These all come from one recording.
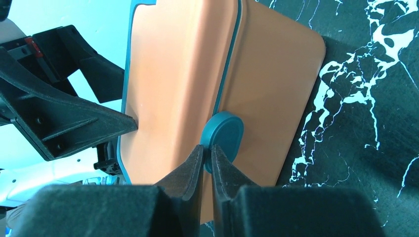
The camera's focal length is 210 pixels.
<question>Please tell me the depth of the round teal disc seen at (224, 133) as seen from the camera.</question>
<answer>15 cm</answer>
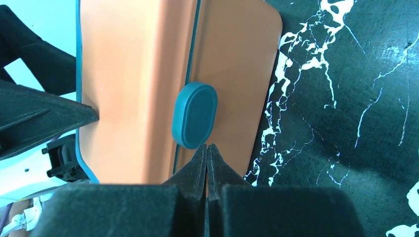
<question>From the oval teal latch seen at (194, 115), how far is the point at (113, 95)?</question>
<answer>7 cm</answer>
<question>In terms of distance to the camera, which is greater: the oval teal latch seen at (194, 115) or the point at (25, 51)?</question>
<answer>the point at (25, 51)</answer>
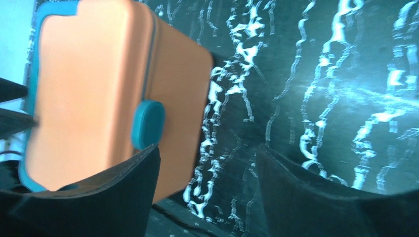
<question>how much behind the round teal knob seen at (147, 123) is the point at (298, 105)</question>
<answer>6 cm</answer>
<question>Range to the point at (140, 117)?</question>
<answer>19 cm</answer>
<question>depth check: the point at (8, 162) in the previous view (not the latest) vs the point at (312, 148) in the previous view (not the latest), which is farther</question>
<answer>the point at (8, 162) in the previous view (not the latest)</answer>
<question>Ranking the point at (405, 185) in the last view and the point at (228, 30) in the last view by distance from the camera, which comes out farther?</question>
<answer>the point at (228, 30) in the last view</answer>
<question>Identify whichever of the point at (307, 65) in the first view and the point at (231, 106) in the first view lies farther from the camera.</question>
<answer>the point at (307, 65) in the first view</answer>
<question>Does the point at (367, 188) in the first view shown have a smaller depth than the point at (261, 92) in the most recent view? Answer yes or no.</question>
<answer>yes</answer>
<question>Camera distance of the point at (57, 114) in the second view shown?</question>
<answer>18 cm</answer>
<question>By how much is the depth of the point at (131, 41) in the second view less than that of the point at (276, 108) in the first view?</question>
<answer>5 cm</answer>
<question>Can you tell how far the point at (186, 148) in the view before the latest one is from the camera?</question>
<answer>17 cm</answer>
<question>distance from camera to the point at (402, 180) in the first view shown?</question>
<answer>17 cm</answer>
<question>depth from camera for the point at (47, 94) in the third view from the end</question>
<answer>17 cm</answer>
